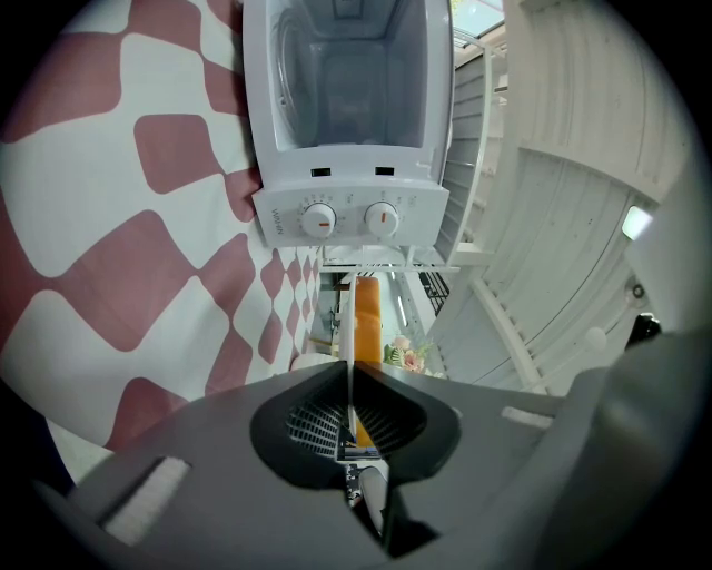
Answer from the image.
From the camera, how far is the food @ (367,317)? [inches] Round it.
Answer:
5
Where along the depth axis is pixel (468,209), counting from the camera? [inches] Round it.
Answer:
47
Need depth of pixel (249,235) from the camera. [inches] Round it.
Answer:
8
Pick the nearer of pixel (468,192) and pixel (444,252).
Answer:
pixel (468,192)
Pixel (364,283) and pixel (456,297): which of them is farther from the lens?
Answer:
pixel (456,297)
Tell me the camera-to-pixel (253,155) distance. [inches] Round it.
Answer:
7
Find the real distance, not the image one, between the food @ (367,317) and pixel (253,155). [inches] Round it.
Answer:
10
